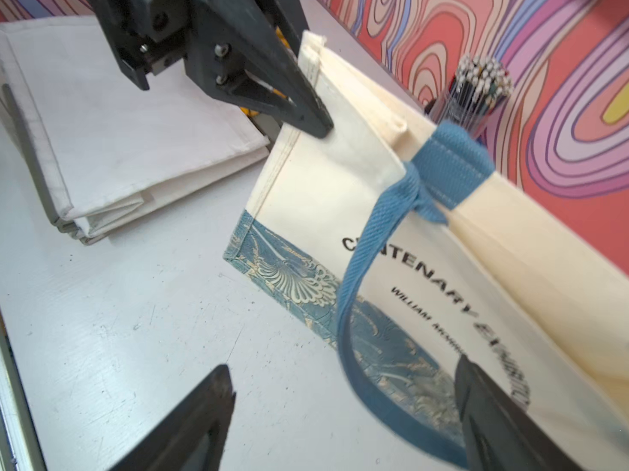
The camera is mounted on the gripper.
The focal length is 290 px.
In this photo, the way the bag at (496, 288) must go, left or right, to reach the cloth at (127, 147) is left.
Vertical direction in the photo, the cloth at (127, 147) to the bag at (496, 288): down.
The depth of the bag at (496, 288) relative to the cloth at (127, 147), from the camera's perspective: closer.
